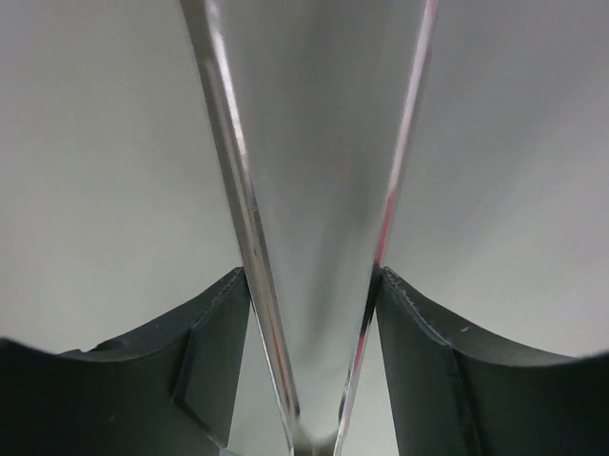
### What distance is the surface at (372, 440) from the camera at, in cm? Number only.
24.1

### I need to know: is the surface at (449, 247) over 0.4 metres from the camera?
Nope.

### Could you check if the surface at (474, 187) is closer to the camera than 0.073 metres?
Nope.

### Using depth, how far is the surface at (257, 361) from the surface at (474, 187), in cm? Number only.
15.5

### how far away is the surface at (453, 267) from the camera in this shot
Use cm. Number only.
16.6

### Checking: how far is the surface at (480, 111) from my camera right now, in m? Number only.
0.133

